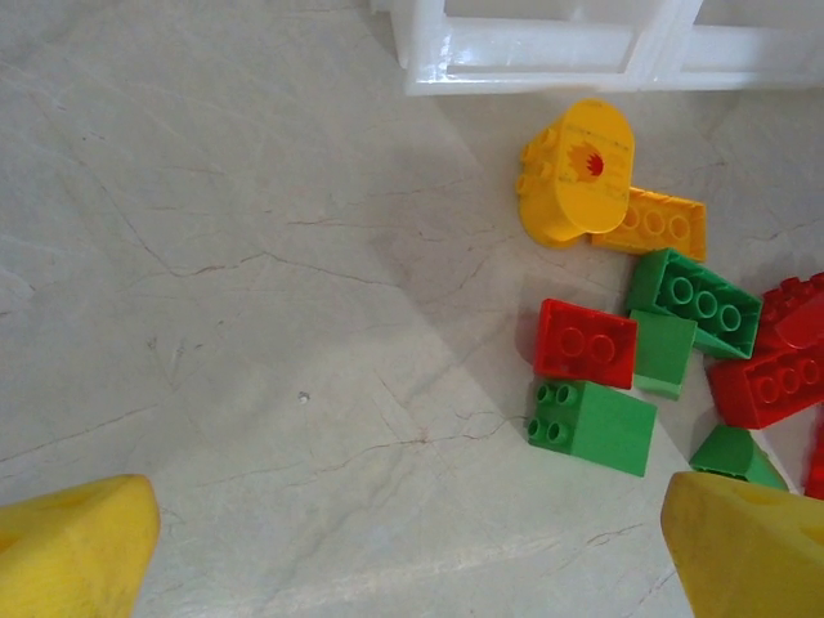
If the items were listed from top to bottom as they appear in the image, would the green lego @ (671, 286) come after the green brick @ (590, 421)? Format: JSON

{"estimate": "no"}

Should a planner that only sees the left half of the picture be able to grasp the green lego @ (671, 286)? Format: JSON

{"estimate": "no"}

